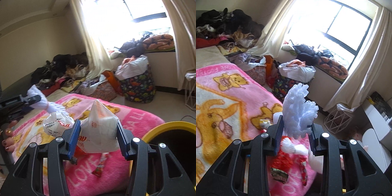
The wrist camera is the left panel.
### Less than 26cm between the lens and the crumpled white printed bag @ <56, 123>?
Yes.

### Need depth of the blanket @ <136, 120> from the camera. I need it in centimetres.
34.3

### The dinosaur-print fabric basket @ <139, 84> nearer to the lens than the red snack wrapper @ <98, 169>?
No.

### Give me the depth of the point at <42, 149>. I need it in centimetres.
6.3

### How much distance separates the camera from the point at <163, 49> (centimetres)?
91.1

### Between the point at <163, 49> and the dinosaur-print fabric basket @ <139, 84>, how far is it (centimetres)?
67.5

